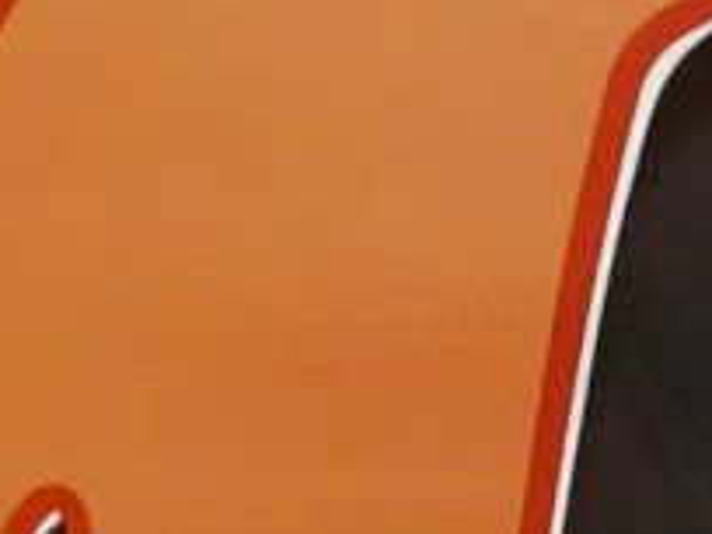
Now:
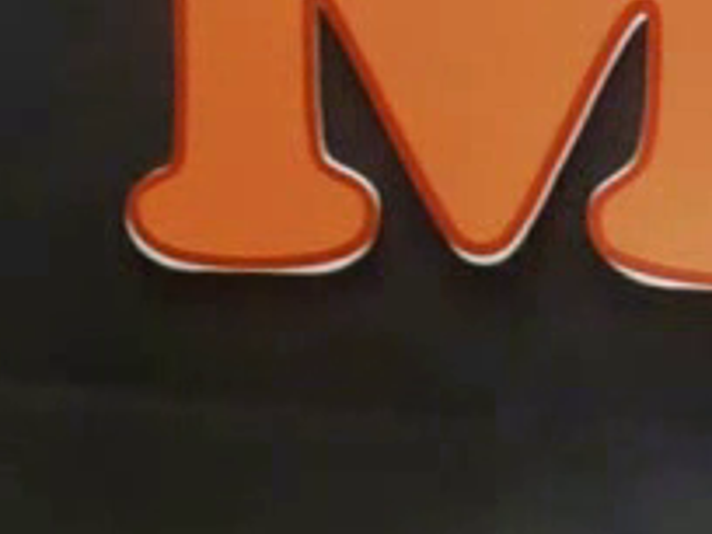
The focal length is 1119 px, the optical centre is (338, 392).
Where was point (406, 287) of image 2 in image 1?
out of view
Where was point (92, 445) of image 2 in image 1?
out of view
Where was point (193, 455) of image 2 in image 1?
out of view
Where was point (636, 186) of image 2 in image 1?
out of view
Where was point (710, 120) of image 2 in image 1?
out of view
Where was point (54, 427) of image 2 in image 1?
out of view
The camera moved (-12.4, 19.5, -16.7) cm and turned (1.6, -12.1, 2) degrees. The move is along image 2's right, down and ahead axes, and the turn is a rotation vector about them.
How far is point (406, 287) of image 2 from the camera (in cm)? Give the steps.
Match in image 1: out of view, so can't triangulate
Depth by eye ≈ 46.8 cm
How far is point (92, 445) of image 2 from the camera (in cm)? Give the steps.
Match in image 1: out of view, so can't triangulate
Depth by eye ≈ 55.1 cm
